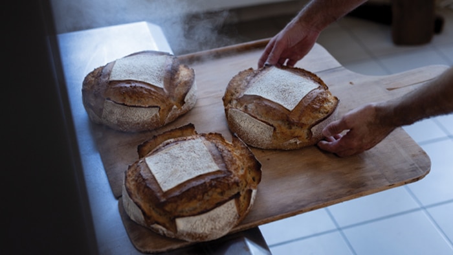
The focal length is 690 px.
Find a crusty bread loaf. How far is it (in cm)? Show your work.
Position in the image: (191, 184)
Endpoints: (122, 193), (259, 176)
Apparent size = sqrt((259 - 122)^2 + (193 - 176)^2) = 138 px
Actual size ≈ 27.0 cm
Distance = focal length * actual size / apparent size = 690 * 27.0 / 138 = 135.0 cm
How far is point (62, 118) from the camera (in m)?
0.804
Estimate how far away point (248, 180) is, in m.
1.405
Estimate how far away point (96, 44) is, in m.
1.880
